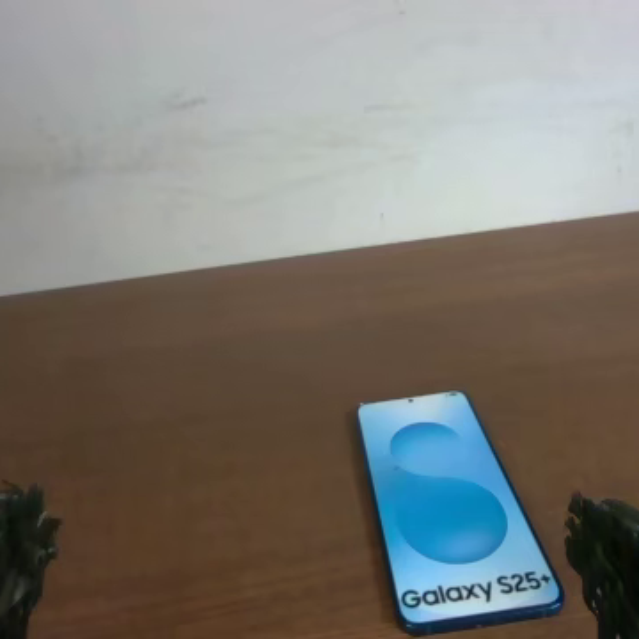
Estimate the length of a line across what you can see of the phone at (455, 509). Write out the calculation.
True size ≈ 7.4 cm
Edge pixels: (381, 524), (515, 498)
Size in the image = √((515 - 381)² + (524 - 498)²) = 136 px
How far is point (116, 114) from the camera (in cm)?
54.8
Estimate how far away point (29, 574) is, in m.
0.09
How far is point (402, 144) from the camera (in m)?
0.59
